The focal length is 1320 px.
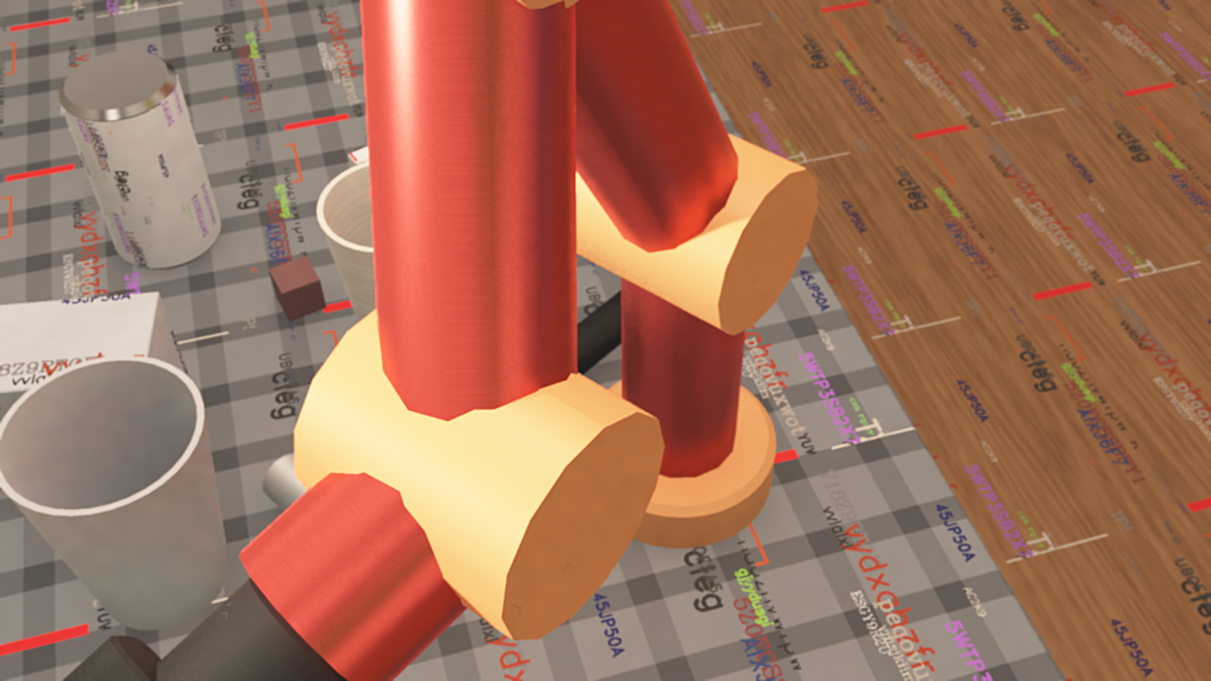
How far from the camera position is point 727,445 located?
2.168 ft

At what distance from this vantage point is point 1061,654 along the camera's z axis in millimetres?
1343

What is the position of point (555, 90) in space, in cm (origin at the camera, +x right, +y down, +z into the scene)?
(-1.3, -6.7, 35.6)

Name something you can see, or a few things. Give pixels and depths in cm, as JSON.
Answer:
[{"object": "cube", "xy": [297, 288], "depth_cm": 77.6}, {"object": "can", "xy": [141, 158], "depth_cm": 75.6}]

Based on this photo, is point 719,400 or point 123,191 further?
point 123,191

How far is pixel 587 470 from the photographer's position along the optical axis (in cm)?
36.7

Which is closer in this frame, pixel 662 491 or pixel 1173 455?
pixel 662 491

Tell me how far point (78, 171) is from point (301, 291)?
0.734 feet

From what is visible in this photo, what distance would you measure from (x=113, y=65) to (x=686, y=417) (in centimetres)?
40.1

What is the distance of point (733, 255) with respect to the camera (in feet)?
1.72

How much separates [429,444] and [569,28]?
121 mm

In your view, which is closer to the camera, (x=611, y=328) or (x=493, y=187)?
(x=493, y=187)

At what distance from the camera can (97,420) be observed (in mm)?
631

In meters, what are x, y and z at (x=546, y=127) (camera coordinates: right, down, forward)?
(-0.016, -0.057, 0.355)

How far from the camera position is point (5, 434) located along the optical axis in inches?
23.09

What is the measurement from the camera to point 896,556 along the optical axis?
66.9cm

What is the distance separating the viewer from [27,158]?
0.90 metres

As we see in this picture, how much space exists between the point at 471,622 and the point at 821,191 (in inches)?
51.16
